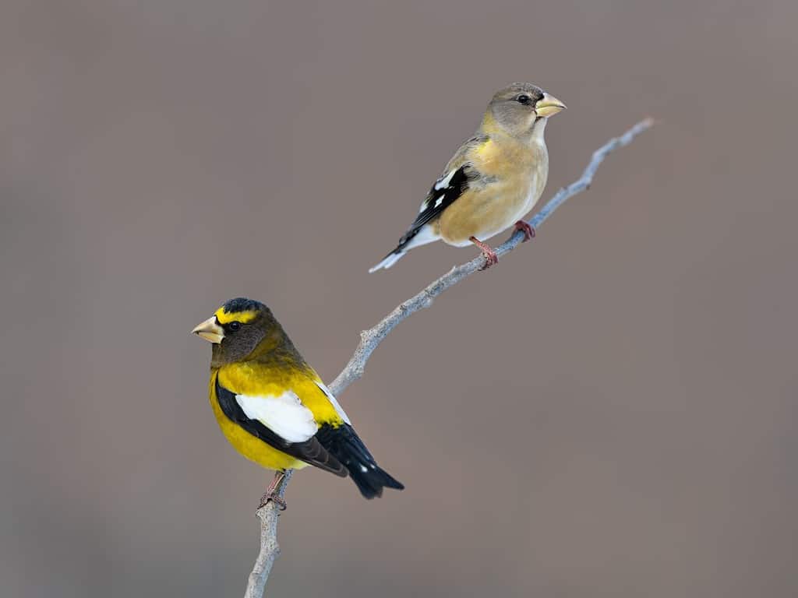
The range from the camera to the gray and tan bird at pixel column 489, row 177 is 100.2 centimetres.
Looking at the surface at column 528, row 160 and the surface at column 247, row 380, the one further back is the surface at column 528, row 160.
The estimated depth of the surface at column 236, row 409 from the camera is 76.5 centimetres.
